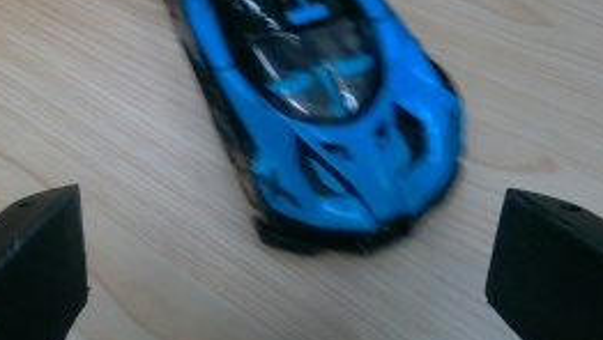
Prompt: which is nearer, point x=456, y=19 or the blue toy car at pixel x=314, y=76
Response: blue toy car at pixel x=314, y=76

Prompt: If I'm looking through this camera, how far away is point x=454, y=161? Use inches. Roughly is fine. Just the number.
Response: 6

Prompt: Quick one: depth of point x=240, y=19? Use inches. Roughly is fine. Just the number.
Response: 6

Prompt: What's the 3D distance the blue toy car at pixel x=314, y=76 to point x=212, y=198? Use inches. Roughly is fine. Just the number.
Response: 2

